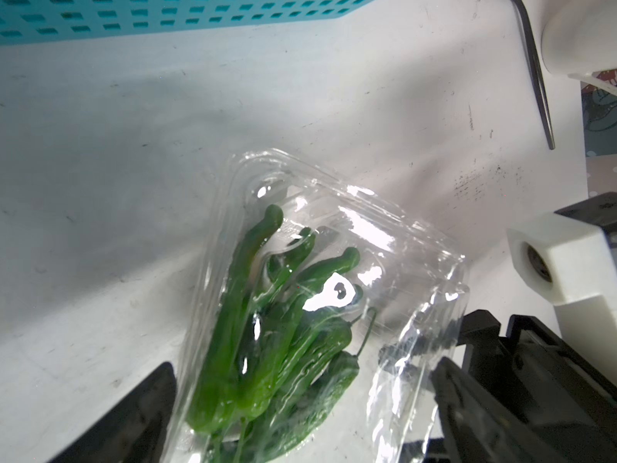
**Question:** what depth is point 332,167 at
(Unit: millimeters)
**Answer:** 169 mm from the camera.

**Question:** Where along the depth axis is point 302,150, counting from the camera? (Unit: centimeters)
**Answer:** Somewhere near 15.8 cm.

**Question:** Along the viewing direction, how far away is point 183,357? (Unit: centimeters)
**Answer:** Roughly 13.9 cm.

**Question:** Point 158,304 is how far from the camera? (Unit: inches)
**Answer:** 5.1 in from the camera.

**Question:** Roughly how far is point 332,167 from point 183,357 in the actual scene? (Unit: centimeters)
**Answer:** My estimate is 13.6 cm.

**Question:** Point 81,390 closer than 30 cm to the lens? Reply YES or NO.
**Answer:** YES.

